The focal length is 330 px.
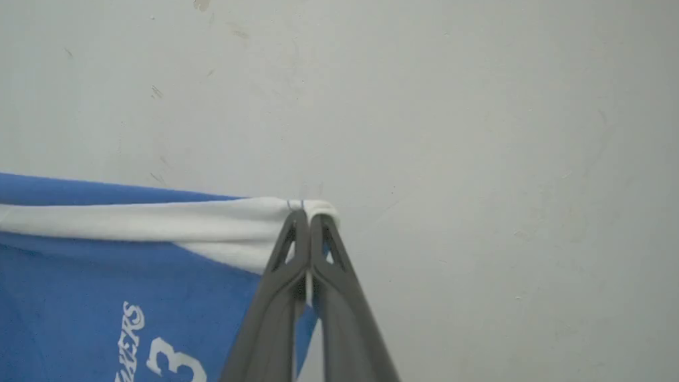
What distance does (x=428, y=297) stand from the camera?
318 mm

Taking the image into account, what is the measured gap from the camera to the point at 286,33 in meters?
0.306

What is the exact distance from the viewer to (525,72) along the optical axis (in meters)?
0.260

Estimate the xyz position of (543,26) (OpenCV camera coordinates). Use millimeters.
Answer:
(151, -123, 249)

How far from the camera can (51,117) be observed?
396 mm

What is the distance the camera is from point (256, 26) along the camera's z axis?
313mm

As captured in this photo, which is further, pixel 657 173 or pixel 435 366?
pixel 435 366

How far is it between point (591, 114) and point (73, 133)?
557 mm

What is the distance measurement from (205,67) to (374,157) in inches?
8.10

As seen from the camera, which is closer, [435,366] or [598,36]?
[598,36]

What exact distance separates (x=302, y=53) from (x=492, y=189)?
0.208m

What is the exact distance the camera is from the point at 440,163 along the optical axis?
290 millimetres

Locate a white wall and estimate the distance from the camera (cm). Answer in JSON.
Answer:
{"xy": [487, 106], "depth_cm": 27.1}

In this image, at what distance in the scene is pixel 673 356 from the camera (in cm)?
29.0

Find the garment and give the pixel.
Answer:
(52, 286)

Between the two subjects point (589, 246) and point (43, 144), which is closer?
point (589, 246)

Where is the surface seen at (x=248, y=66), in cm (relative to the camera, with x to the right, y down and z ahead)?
(-9.3, -12.7, 32.5)

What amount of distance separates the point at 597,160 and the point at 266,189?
28.6cm

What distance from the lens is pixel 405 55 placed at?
0.913 ft
